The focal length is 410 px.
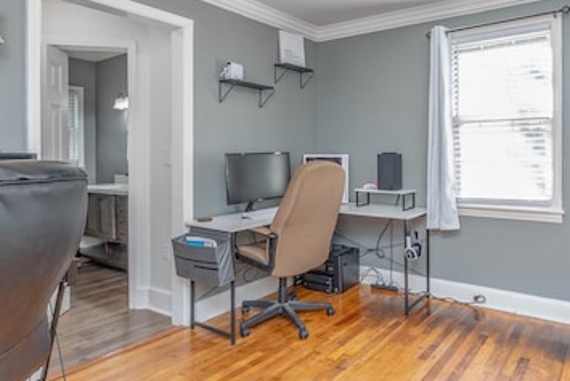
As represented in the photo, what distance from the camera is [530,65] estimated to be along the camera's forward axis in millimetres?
2714

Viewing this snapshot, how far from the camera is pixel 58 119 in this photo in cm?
462

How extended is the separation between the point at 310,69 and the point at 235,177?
1.30m

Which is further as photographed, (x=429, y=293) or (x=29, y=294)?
(x=429, y=293)

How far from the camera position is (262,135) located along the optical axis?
366cm

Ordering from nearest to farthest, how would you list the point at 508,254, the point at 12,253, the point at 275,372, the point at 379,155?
the point at 12,253, the point at 275,372, the point at 508,254, the point at 379,155

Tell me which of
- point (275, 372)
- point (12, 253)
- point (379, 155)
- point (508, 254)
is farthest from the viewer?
point (379, 155)

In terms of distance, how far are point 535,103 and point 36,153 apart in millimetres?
3108

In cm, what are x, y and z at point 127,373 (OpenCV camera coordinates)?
(-82, 99, 258)

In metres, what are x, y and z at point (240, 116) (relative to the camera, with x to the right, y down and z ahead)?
(-0.33, -0.62, 3.48)

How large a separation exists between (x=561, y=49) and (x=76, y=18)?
3807 millimetres

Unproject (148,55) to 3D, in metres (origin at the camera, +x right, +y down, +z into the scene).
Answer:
(-1.03, -1.08, 3.42)

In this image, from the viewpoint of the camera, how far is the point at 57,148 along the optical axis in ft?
15.0

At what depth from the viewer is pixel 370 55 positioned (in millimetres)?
3666

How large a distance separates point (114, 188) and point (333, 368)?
3110 mm

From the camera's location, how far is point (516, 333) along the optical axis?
2626 millimetres

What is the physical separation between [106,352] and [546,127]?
3.26m

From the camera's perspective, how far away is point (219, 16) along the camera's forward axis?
324 cm

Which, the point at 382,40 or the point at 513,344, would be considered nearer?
the point at 513,344

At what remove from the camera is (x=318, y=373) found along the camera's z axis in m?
2.37

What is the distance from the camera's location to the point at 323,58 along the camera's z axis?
403cm

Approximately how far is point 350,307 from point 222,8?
253 centimetres
